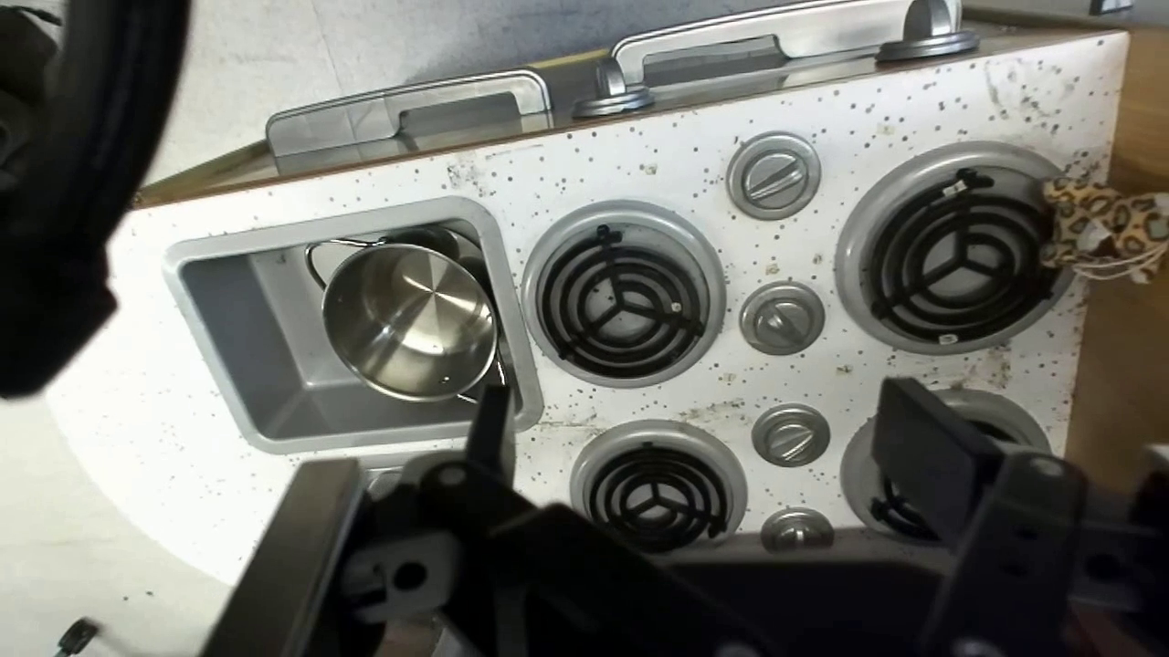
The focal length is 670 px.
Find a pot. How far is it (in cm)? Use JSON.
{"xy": [412, 324], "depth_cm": 49.8}
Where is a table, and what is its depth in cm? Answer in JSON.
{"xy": [566, 174], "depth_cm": 39.7}
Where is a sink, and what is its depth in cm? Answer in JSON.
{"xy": [247, 332], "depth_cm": 52.4}
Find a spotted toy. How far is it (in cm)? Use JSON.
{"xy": [1106, 220], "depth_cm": 32.7}
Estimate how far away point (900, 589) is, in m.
0.091
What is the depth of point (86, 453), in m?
0.575
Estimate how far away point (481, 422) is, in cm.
13.4
